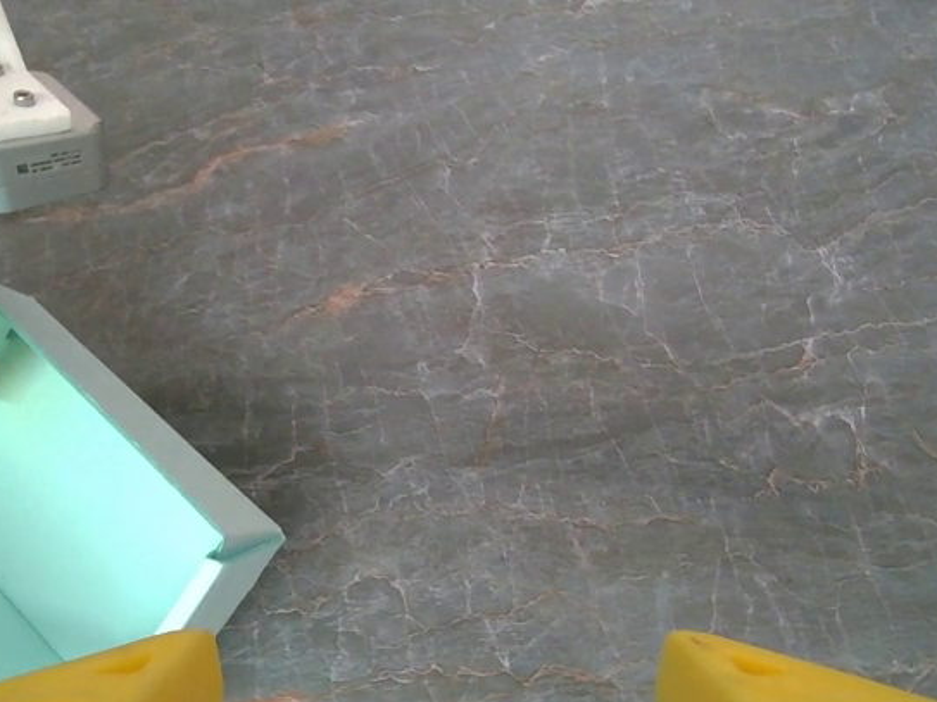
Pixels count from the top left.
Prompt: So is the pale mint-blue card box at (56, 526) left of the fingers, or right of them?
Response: left

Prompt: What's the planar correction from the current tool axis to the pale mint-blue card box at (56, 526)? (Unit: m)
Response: 0.142 meters left, 0.076 meters down

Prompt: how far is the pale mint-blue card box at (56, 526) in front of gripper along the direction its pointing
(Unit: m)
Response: ~0.136 meters

